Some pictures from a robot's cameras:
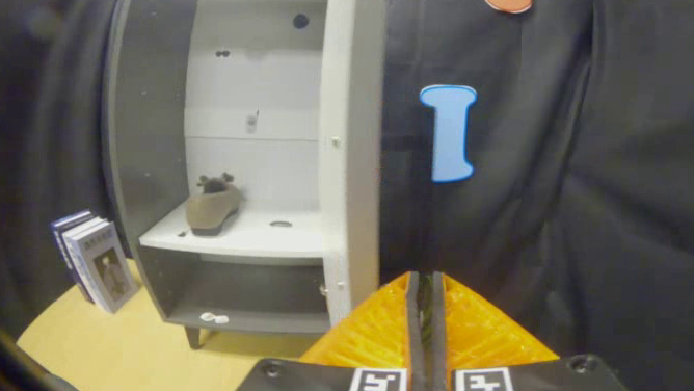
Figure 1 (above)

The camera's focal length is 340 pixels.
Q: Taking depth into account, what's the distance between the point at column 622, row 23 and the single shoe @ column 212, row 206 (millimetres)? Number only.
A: 1099
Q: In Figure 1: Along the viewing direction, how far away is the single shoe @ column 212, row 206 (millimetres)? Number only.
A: 591
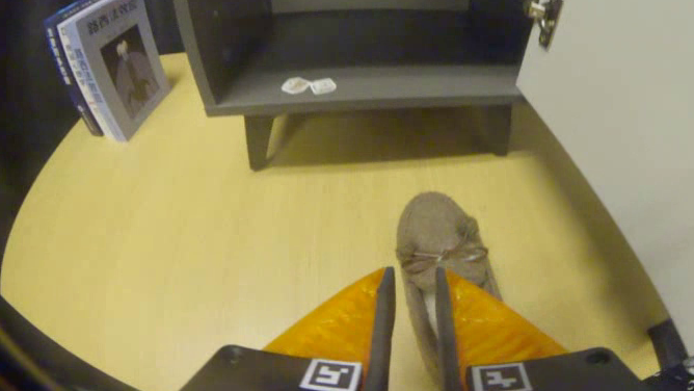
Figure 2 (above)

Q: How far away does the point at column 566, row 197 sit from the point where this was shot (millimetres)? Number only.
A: 366
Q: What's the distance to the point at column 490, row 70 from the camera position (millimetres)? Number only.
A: 356
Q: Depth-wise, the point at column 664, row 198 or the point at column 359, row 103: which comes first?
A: point at column 664, row 198
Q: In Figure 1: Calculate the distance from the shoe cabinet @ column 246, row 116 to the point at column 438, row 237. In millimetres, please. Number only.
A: 689
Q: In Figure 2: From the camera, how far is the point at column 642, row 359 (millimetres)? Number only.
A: 216
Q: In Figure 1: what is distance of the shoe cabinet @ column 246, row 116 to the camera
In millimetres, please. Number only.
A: 761
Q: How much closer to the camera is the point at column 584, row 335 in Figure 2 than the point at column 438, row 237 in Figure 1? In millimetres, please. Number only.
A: 781
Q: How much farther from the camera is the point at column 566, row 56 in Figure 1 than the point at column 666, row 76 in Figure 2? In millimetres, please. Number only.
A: 587
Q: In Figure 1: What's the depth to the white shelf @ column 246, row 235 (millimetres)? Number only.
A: 603
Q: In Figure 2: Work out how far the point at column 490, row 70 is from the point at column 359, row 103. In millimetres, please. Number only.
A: 173
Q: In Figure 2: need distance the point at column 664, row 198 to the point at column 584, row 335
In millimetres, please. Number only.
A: 193
